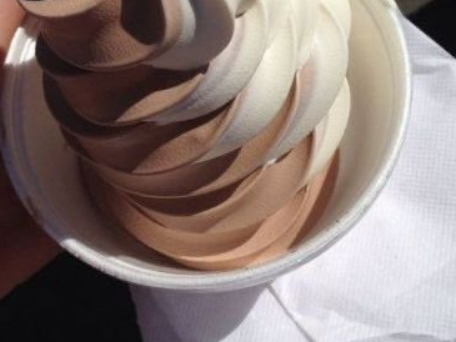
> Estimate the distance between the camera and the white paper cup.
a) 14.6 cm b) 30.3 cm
b
